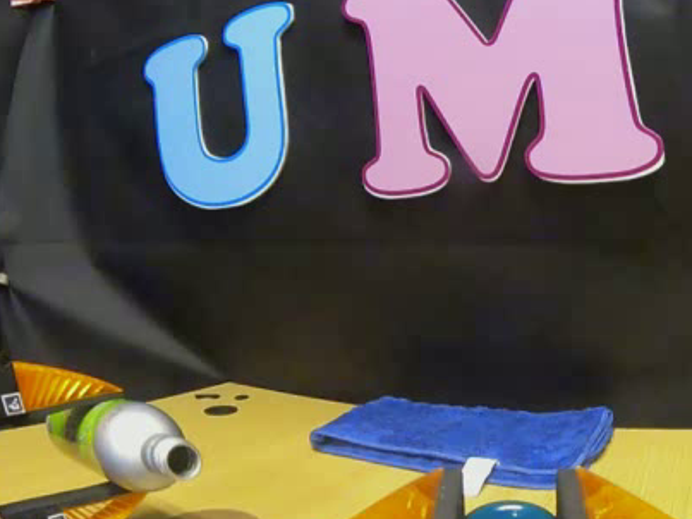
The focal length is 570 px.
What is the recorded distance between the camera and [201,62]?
869 millimetres

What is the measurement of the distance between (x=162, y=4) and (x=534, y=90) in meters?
0.780

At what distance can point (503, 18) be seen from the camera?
1.866ft

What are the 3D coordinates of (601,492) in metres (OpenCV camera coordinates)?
(0.059, 0.067, 0.114)

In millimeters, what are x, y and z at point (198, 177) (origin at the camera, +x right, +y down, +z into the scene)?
(-252, -147, 889)

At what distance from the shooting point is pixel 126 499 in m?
0.305

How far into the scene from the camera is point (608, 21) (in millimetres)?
497

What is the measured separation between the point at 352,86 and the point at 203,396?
664mm

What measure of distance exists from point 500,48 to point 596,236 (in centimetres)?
27.2

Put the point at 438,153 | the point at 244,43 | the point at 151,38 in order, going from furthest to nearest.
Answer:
the point at 151,38, the point at 244,43, the point at 438,153

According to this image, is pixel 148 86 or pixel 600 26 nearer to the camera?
pixel 600 26

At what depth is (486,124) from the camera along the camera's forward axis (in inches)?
23.85

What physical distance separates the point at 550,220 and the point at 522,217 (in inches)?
1.31

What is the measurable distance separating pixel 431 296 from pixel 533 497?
12.51 inches

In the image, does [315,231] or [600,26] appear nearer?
[600,26]

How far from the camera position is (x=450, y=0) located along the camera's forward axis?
1.988 feet

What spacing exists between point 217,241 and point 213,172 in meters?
0.124

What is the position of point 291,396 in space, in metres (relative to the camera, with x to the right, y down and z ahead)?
(-0.104, 0.262, 0.922)

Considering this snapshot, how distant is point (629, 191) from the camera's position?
1.721 ft

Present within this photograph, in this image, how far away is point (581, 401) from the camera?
618mm

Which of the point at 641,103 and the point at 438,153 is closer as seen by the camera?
the point at 641,103

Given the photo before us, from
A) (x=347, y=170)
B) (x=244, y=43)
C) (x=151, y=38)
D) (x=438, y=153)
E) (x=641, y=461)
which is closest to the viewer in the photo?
(x=641, y=461)

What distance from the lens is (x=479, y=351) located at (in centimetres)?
68.2
